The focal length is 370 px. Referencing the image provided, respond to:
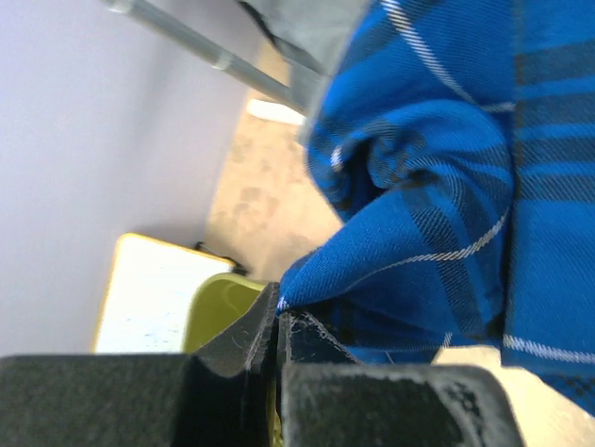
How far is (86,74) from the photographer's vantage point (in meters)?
0.555

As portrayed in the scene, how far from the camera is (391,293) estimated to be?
11.5cm

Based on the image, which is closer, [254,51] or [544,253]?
[544,253]

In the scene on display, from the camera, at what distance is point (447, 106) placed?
4.18 inches

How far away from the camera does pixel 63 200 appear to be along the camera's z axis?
579 millimetres

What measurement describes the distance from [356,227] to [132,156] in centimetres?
62.6

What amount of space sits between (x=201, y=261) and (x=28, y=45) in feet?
1.315

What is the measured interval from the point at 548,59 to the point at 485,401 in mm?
107

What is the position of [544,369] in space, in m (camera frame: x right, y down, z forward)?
(0.078, 0.046, 0.113)

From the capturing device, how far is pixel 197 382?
37 millimetres

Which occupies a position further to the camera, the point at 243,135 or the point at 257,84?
the point at 243,135

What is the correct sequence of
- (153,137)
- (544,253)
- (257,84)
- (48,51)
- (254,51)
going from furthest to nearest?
(254,51) > (153,137) > (48,51) > (257,84) > (544,253)

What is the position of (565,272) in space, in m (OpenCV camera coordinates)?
(0.074, 0.014, 0.100)

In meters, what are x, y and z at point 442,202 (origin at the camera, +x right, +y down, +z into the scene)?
(0.038, -0.006, 0.096)

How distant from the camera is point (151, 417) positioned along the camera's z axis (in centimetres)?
3.0

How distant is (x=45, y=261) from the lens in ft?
1.914

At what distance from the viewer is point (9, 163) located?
518 millimetres

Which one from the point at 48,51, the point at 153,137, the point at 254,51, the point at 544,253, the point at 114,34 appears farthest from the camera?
the point at 254,51

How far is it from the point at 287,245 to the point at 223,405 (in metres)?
0.604

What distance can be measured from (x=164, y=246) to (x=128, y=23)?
36.6cm

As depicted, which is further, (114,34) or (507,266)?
(114,34)

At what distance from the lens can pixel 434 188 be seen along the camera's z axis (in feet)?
0.326

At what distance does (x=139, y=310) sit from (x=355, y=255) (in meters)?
0.669
